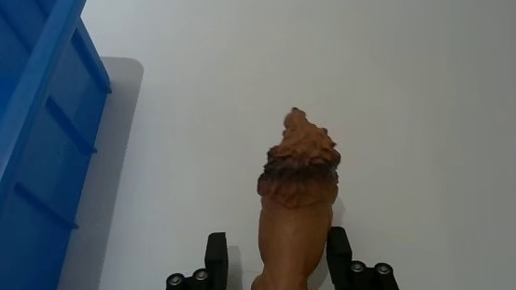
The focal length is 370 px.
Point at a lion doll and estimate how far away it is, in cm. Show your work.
Pixel: (294, 225)
Opposite edges: (260, 209), (331, 223)
Size in pixels = sqrt((331 - 260)^2 + (223 - 209)^2) = 72 px
True size: about 3.0 cm
Depth = focal length * true size / size in pixels = 370 * 3.0 / 72 = 15.4 cm
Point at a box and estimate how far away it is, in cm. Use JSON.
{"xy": [26, 161], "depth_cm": 15.3}
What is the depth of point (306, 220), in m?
0.144
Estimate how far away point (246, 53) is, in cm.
26.5
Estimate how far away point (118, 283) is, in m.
0.181
